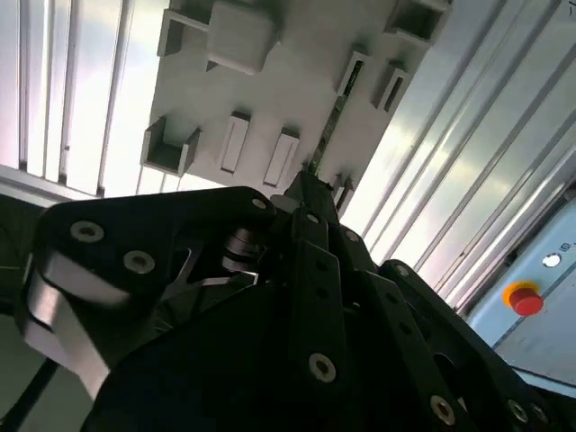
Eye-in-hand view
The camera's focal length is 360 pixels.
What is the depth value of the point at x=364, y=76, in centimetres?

30.2 centimetres

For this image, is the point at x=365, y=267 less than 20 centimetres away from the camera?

yes

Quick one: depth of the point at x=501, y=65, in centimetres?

30.2 centimetres

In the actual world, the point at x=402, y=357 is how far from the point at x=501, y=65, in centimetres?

31.9 centimetres

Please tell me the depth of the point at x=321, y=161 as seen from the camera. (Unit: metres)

0.341 metres

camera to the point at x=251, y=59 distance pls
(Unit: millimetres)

172 millimetres

